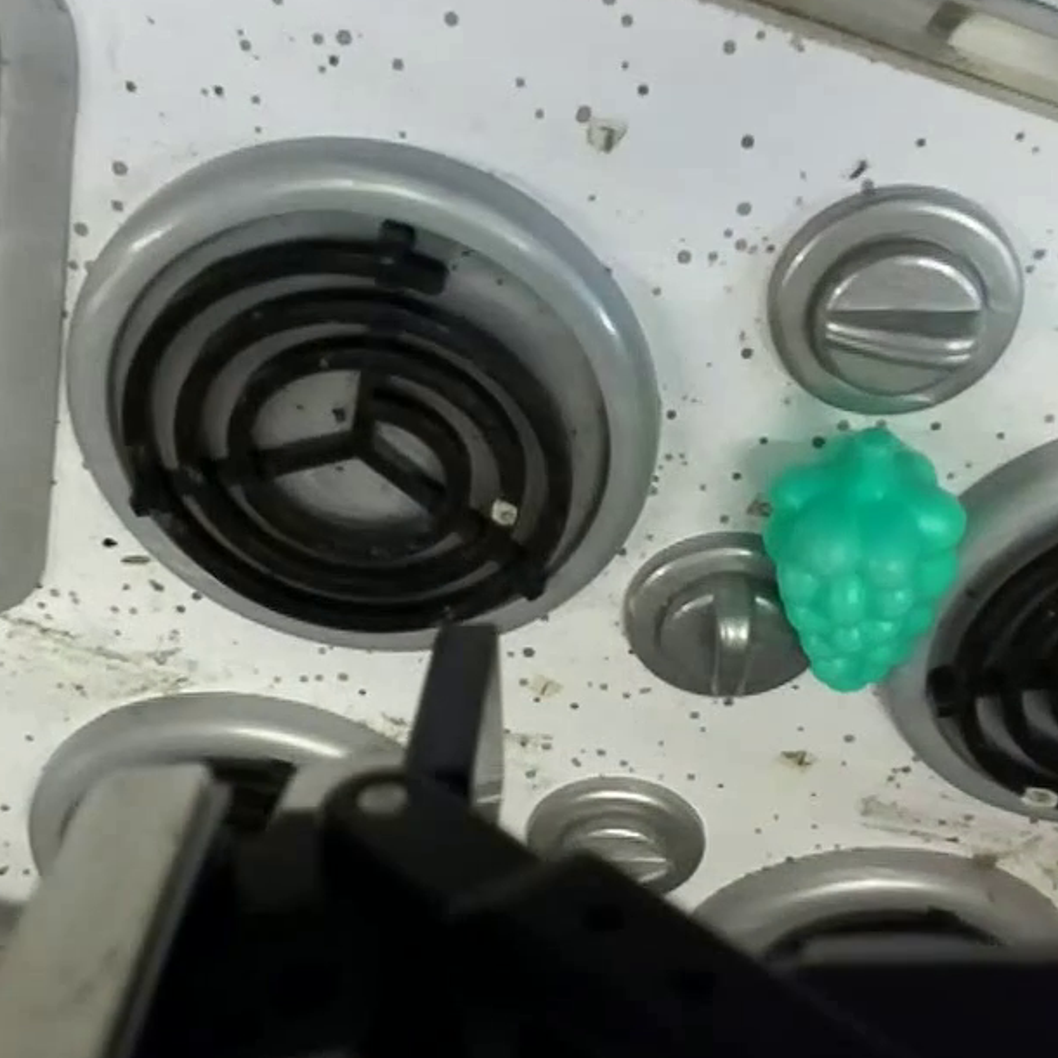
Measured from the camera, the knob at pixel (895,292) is 26.3 cm away.
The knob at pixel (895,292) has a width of 5.2 cm.
